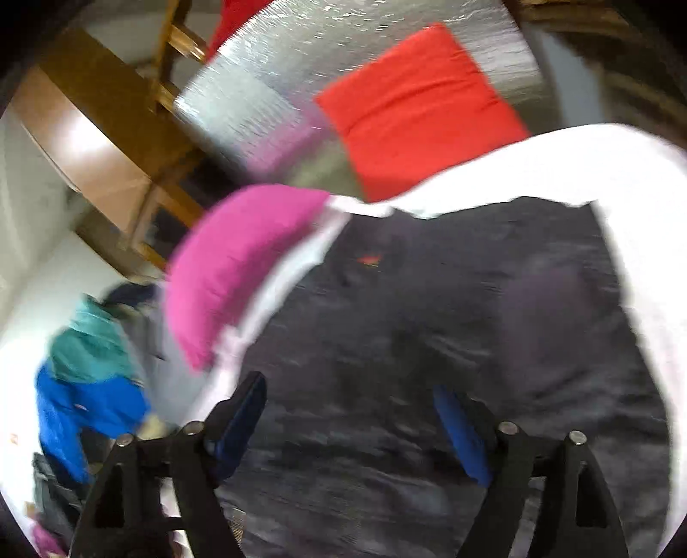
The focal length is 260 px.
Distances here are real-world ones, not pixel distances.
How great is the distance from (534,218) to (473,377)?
0.536ft

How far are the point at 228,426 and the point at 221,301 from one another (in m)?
0.372

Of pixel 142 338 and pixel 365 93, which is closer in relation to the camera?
pixel 365 93

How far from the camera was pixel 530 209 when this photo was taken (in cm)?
21.0

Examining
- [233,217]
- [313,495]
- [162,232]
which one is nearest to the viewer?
[313,495]

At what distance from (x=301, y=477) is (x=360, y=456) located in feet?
0.245

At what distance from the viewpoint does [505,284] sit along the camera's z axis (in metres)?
0.208

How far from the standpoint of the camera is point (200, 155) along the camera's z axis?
69.8 centimetres

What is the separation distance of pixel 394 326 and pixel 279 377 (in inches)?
6.92

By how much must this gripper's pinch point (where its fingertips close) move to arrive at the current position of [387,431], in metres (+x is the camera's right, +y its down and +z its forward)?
(0.033, 0.077, 0.076)

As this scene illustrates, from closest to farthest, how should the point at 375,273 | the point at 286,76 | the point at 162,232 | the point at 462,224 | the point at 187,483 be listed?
1. the point at 187,483
2. the point at 462,224
3. the point at 375,273
4. the point at 286,76
5. the point at 162,232

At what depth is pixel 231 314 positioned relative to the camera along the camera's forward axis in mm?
441

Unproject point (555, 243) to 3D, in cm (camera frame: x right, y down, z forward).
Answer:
(17.8, -4.8, 17.2)

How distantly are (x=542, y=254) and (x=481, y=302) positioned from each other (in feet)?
0.238

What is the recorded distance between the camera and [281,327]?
392mm

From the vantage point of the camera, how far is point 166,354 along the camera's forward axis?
1.755 ft

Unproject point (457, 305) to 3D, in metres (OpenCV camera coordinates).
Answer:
(0.102, 0.007, 0.234)

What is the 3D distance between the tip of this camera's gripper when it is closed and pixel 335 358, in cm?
17.2

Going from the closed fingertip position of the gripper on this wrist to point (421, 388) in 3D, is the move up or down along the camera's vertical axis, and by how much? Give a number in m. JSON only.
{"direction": "down", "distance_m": 0.040}

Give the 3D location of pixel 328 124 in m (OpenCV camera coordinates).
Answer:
(-0.056, -0.479, 0.611)

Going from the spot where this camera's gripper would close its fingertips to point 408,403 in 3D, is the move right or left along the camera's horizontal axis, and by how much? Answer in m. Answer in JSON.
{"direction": "right", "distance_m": 0.050}

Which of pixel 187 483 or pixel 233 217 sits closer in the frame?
pixel 187 483

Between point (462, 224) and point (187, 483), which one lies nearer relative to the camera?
point (187, 483)

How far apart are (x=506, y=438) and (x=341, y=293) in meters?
0.306

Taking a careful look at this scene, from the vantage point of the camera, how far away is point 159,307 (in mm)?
589

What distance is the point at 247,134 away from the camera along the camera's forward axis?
0.637m

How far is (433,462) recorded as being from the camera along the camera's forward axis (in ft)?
0.540
